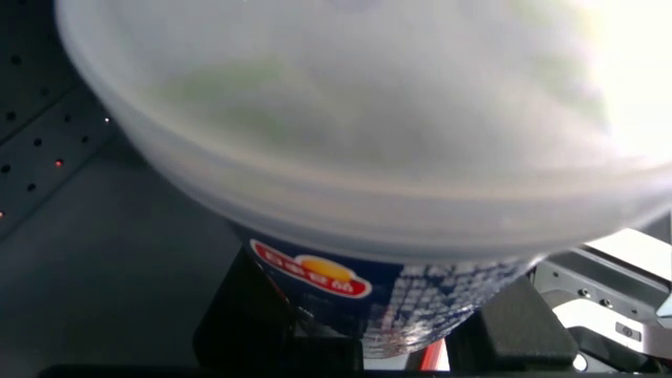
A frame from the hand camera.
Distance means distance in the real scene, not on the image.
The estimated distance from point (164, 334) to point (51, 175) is 148 mm.
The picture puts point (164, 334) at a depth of 218 mm.
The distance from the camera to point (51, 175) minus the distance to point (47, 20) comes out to 37 mm.
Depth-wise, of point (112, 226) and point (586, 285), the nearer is point (112, 226).
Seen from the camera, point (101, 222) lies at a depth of 253 mm.
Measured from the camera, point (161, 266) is 239 mm away.
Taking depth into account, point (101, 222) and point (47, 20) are 136 mm apart.
